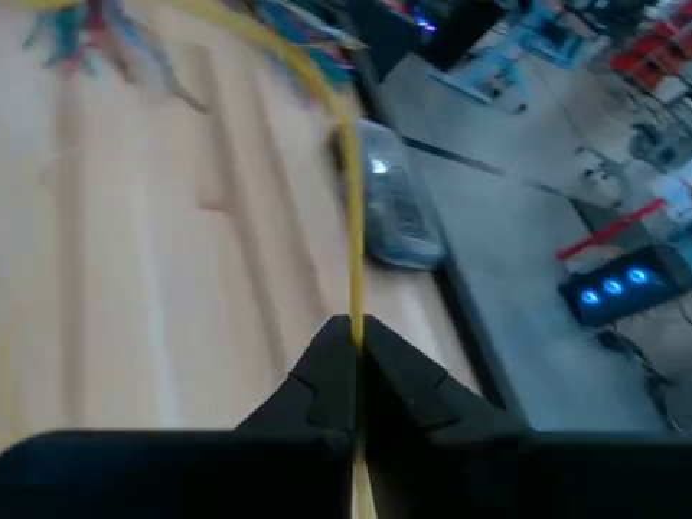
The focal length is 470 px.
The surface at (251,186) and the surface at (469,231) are 2.04 m apart.
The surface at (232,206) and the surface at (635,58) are 4.98 m apart.
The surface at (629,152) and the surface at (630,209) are 0.54 m apart.
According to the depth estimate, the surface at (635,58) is 4.23 m from the camera.
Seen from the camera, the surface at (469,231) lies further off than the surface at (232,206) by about 1.95 m.
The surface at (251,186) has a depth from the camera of 0.36 m.
